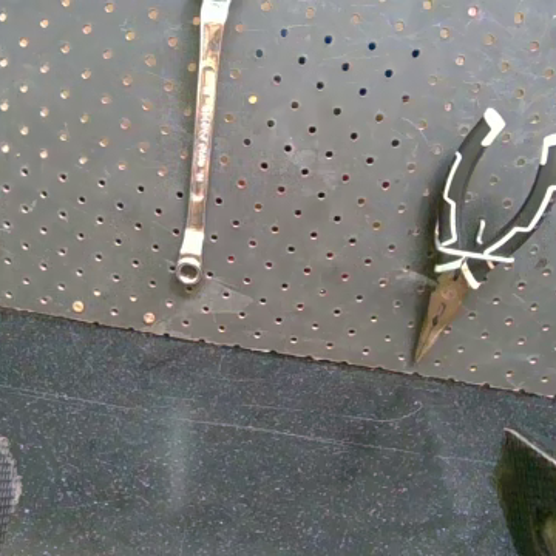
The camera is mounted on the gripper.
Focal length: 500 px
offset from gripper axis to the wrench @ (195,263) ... left 4.7 cm, then down 6.5 cm
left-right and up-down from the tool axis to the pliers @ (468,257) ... right 11.9 cm, then down 4.6 cm
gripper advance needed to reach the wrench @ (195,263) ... 23.0 cm
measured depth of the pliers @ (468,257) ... 29.5 cm
